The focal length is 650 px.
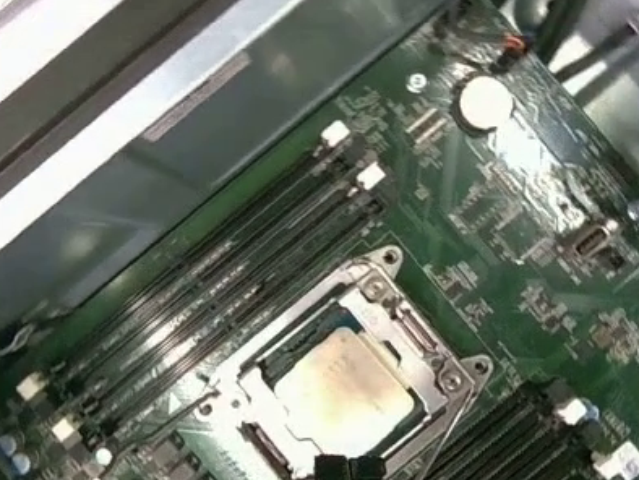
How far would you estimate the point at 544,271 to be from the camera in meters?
0.255

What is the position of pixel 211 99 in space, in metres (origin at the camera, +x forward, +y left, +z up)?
(0.155, 0.026, 0.034)

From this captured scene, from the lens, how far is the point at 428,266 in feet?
0.833

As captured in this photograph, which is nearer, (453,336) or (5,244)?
(5,244)

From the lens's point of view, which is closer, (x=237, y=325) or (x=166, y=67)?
(x=166, y=67)

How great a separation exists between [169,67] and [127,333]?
6.59 inches

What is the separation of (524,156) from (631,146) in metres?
0.051

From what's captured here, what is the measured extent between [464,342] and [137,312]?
0.129 meters

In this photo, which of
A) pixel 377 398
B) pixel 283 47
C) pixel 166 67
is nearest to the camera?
pixel 166 67

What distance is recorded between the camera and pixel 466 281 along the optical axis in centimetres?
25.4

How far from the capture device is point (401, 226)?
0.254 m

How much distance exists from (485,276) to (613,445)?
84 mm

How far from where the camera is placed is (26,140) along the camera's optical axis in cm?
10.4

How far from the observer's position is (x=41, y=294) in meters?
0.216

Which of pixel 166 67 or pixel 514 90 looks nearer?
pixel 166 67

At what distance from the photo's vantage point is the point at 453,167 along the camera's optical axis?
255 mm

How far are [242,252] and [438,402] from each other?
0.311 ft

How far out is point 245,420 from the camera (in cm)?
25.0

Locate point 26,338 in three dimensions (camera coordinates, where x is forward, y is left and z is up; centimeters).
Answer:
(23.7, 10.9, -3.6)

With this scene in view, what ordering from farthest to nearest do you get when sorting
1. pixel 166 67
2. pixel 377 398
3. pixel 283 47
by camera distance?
1. pixel 377 398
2. pixel 283 47
3. pixel 166 67

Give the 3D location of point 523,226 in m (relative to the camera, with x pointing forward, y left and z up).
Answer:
(0.255, -0.080, 0.005)

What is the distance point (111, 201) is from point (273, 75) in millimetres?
56

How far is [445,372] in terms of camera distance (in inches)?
9.74
